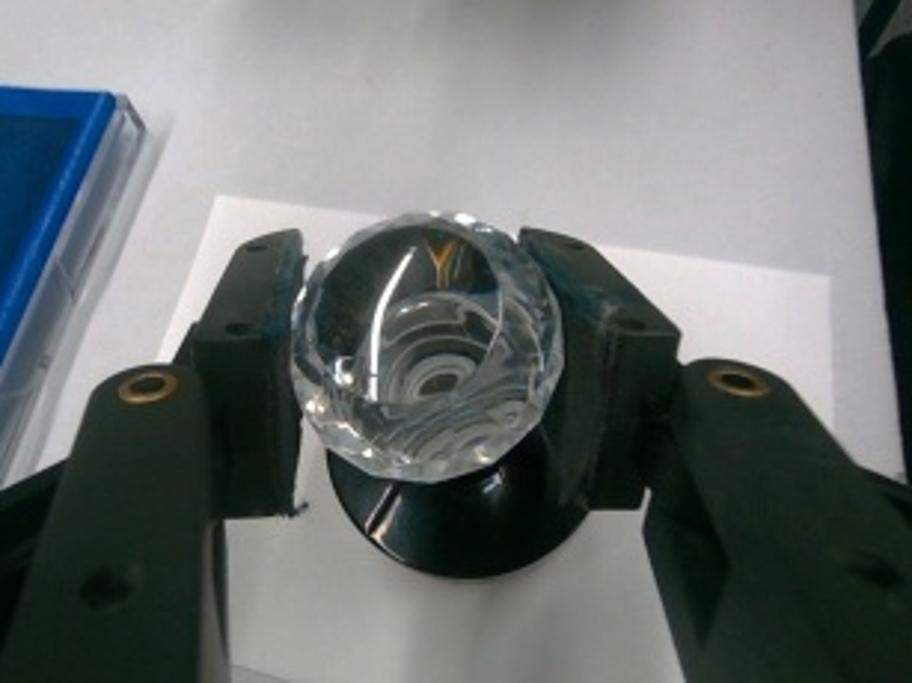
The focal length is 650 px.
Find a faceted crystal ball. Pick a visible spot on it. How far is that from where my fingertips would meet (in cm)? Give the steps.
Where the fingertips would meet: at (406, 299), depth ≈ 10.8 cm
Faceted crystal ball: at (426, 357), depth ≈ 8.7 cm
Forward = object depth - fingertip depth = 8.7 - 10.8 = -2.1 cm
Right of the fingertips ≈ 0.2 cm
Down from the fingertips ≈ 0.9 cm
Straight-line distance = sqrt(forward^2 + right^2 + down^2) = sqrt((-2.1)^2 + 0.2^2 + 0.9^2) = 2.3 cm
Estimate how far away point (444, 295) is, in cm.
8.6
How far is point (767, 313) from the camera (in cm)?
14.0
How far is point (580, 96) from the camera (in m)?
0.170
